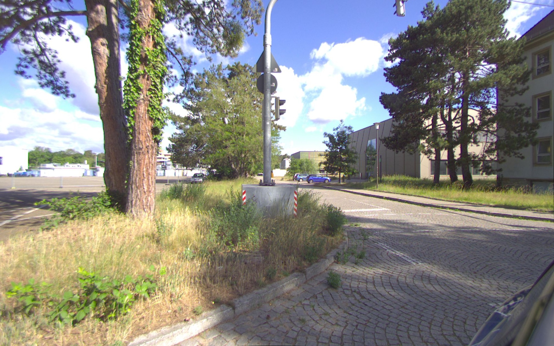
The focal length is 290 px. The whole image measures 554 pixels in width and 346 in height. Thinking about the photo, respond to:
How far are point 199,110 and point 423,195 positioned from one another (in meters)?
34.7

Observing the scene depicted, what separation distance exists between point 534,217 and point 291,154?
5755 cm

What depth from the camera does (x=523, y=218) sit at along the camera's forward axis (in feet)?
33.5

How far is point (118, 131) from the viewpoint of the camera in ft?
25.2

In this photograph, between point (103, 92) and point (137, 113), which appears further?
point (103, 92)

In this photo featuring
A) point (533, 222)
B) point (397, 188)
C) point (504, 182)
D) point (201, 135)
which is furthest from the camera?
point (201, 135)

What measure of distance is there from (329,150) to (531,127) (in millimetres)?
18863

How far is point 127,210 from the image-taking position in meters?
6.89

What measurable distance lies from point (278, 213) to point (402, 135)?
21359mm

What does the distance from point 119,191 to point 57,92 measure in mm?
7555

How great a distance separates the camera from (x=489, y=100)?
27882 mm

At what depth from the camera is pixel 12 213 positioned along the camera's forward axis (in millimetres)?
8843

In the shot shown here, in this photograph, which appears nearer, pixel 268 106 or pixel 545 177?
pixel 268 106

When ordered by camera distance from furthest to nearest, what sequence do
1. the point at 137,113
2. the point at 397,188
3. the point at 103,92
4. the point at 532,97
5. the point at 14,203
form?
the point at 532,97
the point at 397,188
the point at 14,203
the point at 103,92
the point at 137,113

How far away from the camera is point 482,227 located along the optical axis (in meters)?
7.64

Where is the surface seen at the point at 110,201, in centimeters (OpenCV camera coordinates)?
(-434, 82, 765)

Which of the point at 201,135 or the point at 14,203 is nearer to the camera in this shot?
the point at 14,203

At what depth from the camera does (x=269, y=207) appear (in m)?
7.02

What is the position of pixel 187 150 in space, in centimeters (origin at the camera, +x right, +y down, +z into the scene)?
(-1246, -270, 4156)

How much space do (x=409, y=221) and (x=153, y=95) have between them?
312 inches

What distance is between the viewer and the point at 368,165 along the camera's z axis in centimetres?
5154

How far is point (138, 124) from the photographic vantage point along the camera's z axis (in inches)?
271

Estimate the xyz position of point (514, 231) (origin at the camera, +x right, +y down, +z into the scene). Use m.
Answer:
(6.12, 1.50, 7.28)
